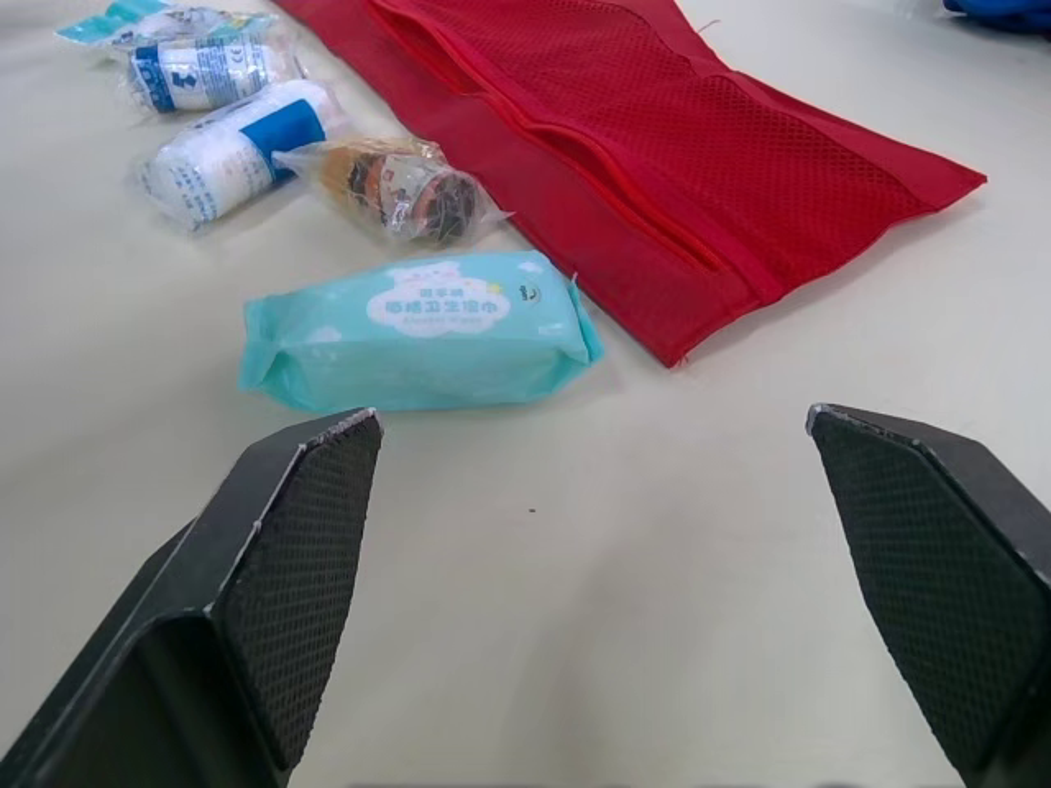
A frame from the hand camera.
Operator: What's the grasp width for the gauze roll at (217, 164)? Say it as you would aloud.
Robot: Three centimetres.
Operator: What's the range from the camera to the gauze roll at (217, 164)? Say it as you would aloud.
Robot: Twenty-four centimetres.
Operator: What's the depth of the red fabric in this frame? Say it as you would aloud.
Robot: Twenty-five centimetres.
